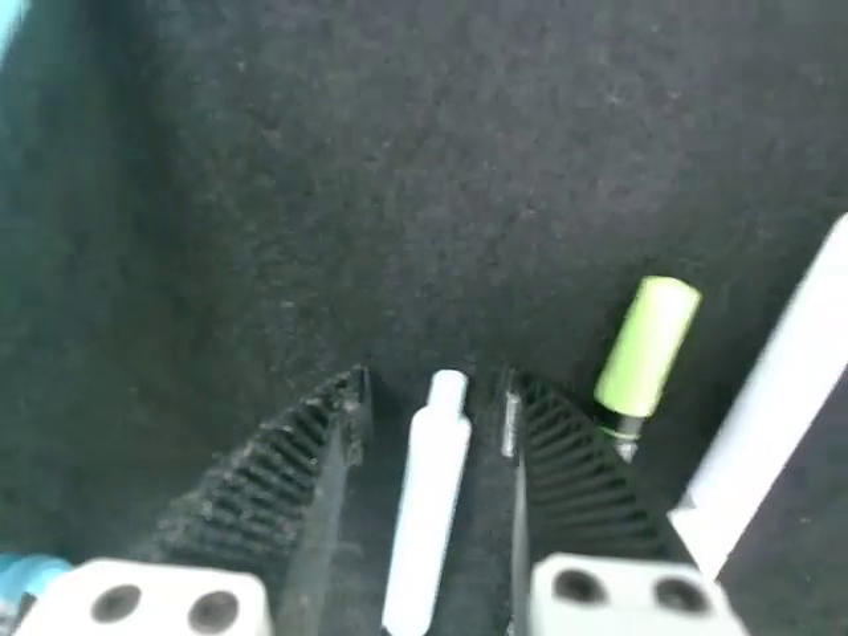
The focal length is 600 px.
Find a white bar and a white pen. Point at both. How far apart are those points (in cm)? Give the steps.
White bar: at (769, 411), depth ≈ 11.8 cm
White pen: at (431, 504), depth ≈ 13.1 cm
Gap in the image plane ≈ 6.9 cm
Depth gap = 13.1 - 11.8 = 1.3 cm
Total distance = sqrt(gap in the image plane^2 + depth gap^2) = sqrt(6.9^2 + 1.3^2) = 7.0 cm
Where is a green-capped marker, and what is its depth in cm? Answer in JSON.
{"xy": [643, 350], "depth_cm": 11.5}
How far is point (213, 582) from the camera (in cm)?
8.1
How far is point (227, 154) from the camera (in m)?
0.111
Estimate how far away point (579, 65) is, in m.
0.103
